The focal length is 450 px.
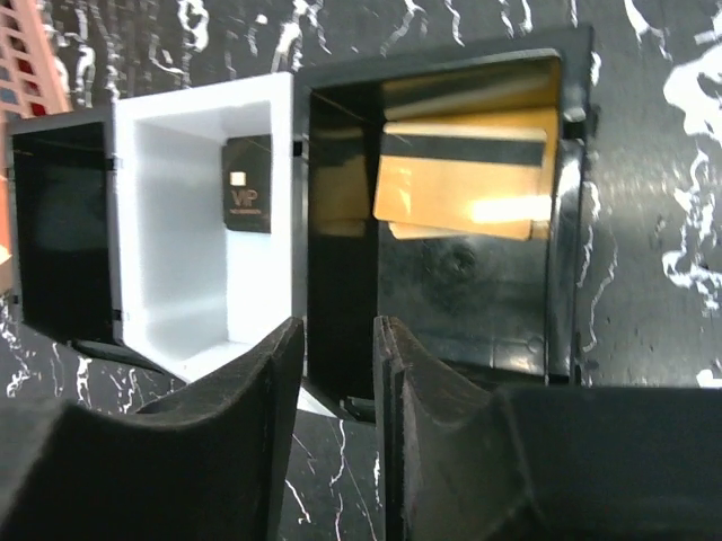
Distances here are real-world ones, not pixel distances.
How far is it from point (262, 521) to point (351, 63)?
0.549 feet

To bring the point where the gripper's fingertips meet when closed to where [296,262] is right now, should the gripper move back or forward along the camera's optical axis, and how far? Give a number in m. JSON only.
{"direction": "forward", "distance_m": 0.055}

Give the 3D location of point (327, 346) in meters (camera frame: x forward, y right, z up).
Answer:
(0.219, -0.017, -0.035)

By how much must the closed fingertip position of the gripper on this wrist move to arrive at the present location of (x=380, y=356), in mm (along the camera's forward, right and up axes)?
(-44, 13, -3)

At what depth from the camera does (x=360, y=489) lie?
29.2cm

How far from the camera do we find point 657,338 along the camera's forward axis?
0.21 meters

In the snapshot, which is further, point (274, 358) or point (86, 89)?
point (86, 89)

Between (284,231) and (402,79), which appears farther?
(284,231)

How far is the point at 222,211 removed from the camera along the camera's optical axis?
1.013 feet

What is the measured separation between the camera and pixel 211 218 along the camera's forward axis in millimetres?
301

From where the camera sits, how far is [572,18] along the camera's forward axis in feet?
0.70

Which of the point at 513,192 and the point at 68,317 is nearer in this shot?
the point at 513,192

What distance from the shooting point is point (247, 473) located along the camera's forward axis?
6.5 centimetres

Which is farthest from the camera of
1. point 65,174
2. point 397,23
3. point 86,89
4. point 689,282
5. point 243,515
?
point 86,89

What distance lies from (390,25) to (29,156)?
0.864 feet

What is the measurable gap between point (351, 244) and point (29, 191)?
0.25 m

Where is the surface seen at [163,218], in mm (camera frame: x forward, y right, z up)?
(268, -121, 34)

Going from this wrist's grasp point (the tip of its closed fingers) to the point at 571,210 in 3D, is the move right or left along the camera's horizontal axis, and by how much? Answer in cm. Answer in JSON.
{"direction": "right", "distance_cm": 8.1}

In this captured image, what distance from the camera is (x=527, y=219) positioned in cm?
21.9

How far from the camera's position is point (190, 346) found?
0.959ft

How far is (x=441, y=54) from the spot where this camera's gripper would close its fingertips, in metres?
0.11

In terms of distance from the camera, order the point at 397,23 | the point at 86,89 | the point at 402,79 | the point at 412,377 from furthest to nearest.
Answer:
the point at 86,89 → the point at 397,23 → the point at 402,79 → the point at 412,377

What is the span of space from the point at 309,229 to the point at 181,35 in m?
0.23

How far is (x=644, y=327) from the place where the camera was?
0.695 ft

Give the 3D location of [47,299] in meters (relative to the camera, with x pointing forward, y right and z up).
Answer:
(0.326, -0.233, -0.018)

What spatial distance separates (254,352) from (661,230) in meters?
0.20

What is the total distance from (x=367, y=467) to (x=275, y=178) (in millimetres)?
194
